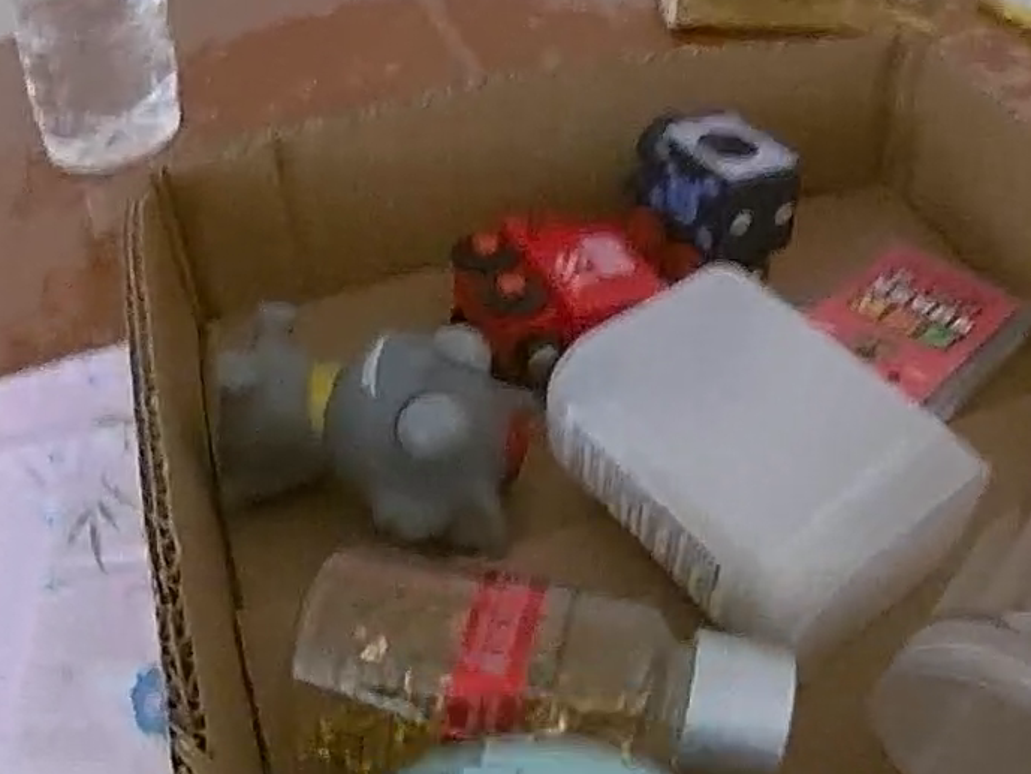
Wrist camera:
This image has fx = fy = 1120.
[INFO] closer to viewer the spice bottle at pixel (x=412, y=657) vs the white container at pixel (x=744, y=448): the spice bottle
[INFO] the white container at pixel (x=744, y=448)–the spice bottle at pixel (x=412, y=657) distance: 8.3cm
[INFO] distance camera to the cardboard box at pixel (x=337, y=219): 31.5cm
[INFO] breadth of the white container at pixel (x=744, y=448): 8.7cm
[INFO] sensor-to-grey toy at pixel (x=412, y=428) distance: 24.3cm
